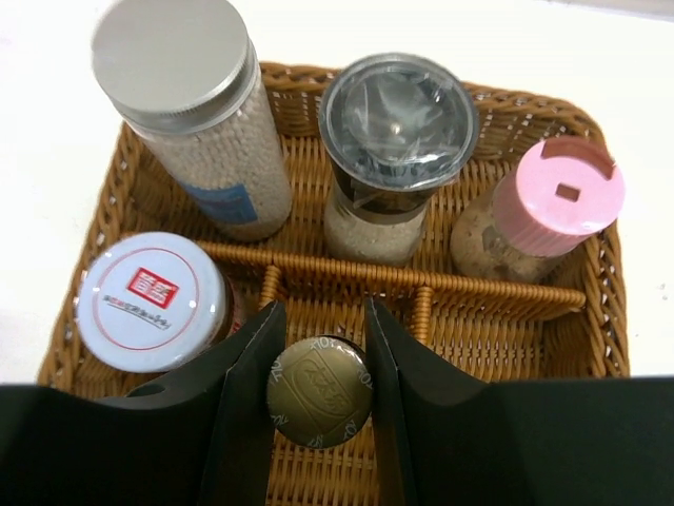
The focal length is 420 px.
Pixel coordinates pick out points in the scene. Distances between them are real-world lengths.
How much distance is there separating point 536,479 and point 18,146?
401 mm

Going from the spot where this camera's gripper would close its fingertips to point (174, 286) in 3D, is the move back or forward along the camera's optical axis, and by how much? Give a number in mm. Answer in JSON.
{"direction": "forward", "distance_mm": 29}

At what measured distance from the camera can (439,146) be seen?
156 millimetres

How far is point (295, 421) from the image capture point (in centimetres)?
10.4

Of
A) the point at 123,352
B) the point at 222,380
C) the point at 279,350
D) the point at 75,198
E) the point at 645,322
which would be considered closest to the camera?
the point at 222,380

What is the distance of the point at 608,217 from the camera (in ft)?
0.57

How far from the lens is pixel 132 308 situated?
6.89 inches

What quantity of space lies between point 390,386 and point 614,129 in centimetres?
34.1

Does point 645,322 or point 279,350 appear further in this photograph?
point 645,322

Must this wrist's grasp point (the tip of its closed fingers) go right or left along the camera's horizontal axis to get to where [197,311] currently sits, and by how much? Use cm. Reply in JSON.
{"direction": "left", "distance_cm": 5.5}

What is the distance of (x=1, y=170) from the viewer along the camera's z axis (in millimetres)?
309

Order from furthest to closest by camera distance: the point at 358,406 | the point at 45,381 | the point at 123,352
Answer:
the point at 45,381 > the point at 123,352 > the point at 358,406

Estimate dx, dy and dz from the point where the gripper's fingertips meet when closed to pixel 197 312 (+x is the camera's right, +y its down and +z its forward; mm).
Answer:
(-55, 4, 25)

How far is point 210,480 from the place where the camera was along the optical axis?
2.66 inches

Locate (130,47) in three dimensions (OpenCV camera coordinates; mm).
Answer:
(-75, -75, 148)

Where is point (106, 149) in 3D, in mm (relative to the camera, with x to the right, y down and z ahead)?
(-178, -82, 315)

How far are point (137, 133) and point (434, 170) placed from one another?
0.12 metres

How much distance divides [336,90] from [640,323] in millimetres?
258

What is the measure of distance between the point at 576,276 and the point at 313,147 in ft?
0.63

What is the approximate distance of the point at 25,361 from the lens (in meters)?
0.27

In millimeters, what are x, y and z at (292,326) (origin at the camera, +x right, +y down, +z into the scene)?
(-30, 44, 266)

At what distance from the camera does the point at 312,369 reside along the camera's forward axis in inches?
4.19

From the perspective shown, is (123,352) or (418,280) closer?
(123,352)

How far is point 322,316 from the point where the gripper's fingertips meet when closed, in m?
0.12

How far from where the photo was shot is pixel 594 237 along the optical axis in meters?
0.23

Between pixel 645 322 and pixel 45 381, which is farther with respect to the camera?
pixel 645 322

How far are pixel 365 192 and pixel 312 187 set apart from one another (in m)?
0.14
